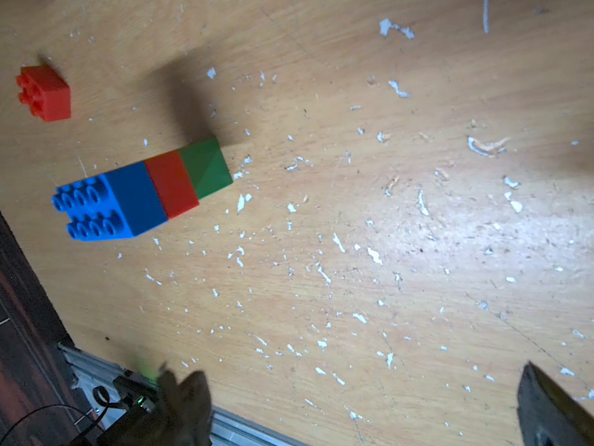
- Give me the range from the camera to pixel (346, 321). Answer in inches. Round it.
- 9 inches
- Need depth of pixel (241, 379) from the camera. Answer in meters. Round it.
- 0.36 meters
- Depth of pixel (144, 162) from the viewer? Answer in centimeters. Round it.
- 18 centimeters
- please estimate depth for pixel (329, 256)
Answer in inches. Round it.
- 8 inches
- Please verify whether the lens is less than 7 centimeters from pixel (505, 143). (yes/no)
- no
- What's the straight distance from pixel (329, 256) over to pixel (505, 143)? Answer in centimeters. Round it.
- 12 centimeters
